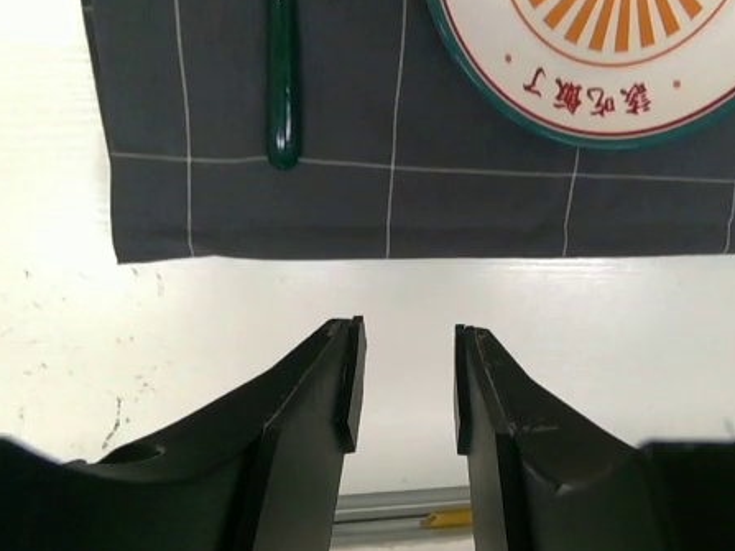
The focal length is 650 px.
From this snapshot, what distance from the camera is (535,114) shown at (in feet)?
0.986

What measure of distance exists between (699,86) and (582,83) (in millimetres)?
60

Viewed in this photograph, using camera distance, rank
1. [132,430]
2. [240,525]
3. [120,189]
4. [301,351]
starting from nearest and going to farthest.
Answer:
[240,525] → [301,351] → [120,189] → [132,430]

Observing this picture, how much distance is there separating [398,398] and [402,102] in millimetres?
185

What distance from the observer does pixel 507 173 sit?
0.330 metres

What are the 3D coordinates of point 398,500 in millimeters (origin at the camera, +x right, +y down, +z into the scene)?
(22, 156, 449)

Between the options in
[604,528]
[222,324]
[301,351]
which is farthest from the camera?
[222,324]

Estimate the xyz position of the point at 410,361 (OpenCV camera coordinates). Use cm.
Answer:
(2.6, 5.1, 39.0)

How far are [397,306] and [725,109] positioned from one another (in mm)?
202

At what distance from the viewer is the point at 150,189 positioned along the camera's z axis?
0.319 metres

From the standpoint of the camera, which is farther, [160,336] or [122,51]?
[160,336]

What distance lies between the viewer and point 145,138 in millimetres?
309

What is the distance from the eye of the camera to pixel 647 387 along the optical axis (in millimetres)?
418

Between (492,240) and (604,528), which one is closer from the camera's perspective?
(604,528)

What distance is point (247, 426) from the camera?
0.290ft

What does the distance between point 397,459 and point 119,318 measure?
0.194m

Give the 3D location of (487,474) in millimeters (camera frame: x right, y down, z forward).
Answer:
(17, 28, 90)

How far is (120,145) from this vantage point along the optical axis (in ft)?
1.017

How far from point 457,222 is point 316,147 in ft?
0.273

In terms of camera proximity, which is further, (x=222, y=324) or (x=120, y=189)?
(x=222, y=324)

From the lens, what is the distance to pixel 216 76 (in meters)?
0.298

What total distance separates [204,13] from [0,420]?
260 mm

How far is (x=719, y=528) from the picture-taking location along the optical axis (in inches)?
1.18
